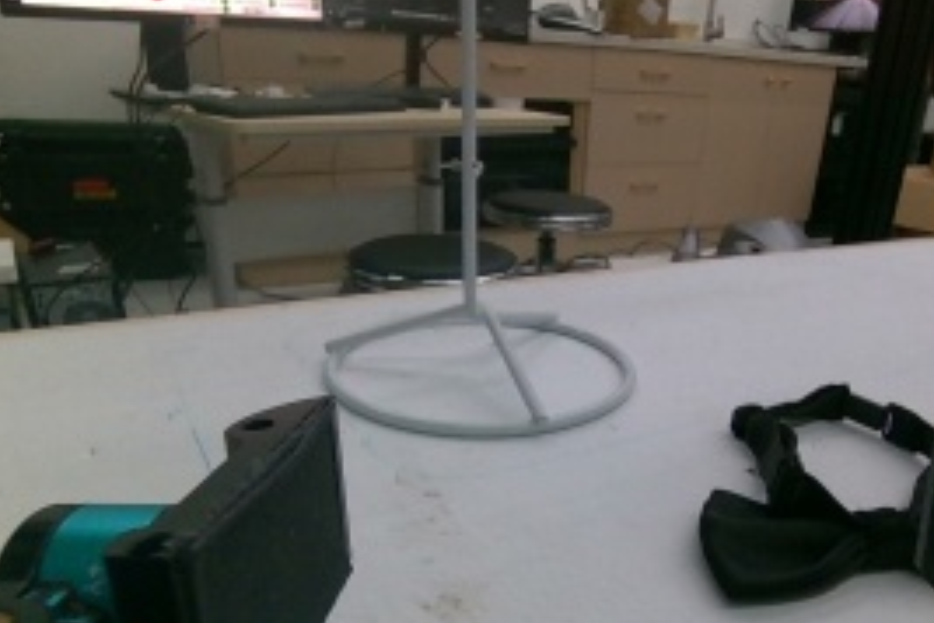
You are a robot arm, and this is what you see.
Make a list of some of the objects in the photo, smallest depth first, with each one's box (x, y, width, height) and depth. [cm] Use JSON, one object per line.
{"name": "round black stool", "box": [346, 234, 172, 56], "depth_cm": 135.6}
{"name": "computer keyboard", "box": [185, 91, 221, 28], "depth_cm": 145.1}
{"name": "computer keyboard", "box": [360, 84, 133, 24], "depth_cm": 171.6}
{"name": "round black stool", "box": [483, 189, 129, 81], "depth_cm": 179.1}
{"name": "wooden drawer cabinet", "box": [196, 24, 206, 64], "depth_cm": 218.8}
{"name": "wooden drawer cabinet", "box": [423, 38, 168, 64], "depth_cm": 258.1}
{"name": "wooden drawer cabinet", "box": [595, 49, 119, 49], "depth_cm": 282.7}
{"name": "wooden drawer cabinet", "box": [588, 91, 122, 73], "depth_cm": 294.2}
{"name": "wooden drawer cabinet", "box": [584, 164, 112, 67], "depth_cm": 313.1}
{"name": "wooden drawer cabinet", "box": [696, 60, 140, 164], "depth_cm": 335.1}

